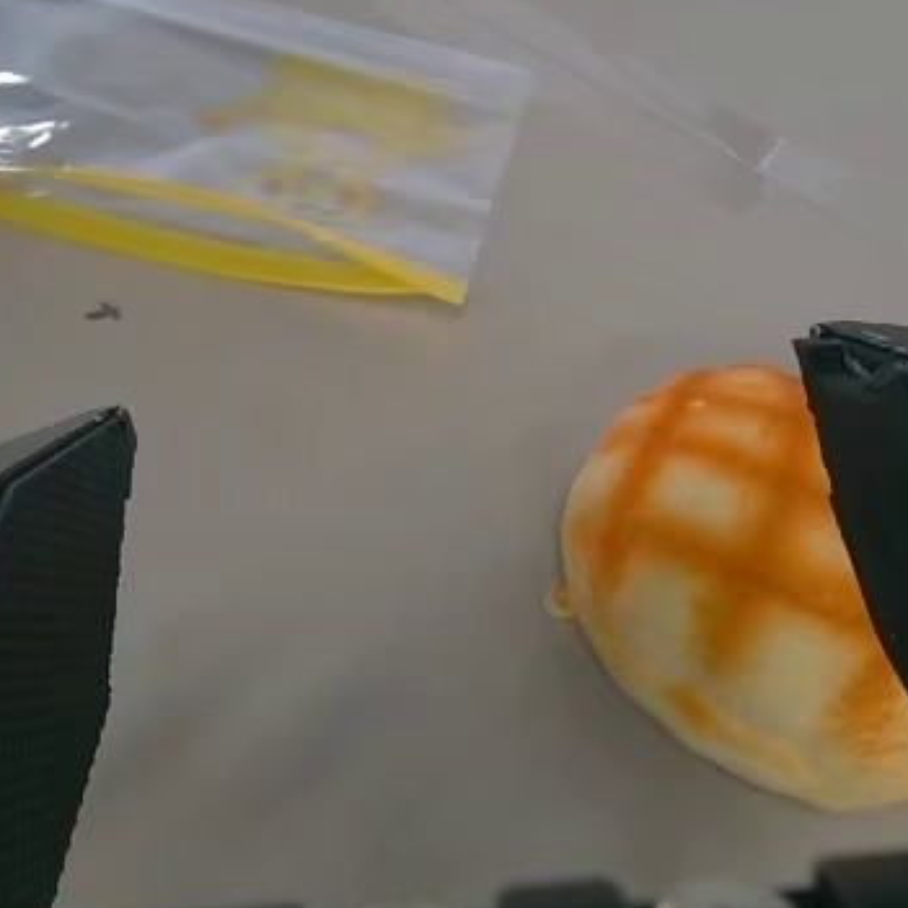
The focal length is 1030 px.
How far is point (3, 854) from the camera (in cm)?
6.8
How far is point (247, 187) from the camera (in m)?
0.305
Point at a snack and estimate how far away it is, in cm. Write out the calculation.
Pixel: (738, 575)
Edge pixels: (639, 397), (798, 801)
Apparent size = √((798 − 639)² + (801 − 397)²) = 434 px
True size ≈ 8.4 cm
Depth = focal length × true size ÷ apparent size = 1030 × 8.4 ÷ 434 = 19.9 cm
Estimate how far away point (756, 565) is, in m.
0.185
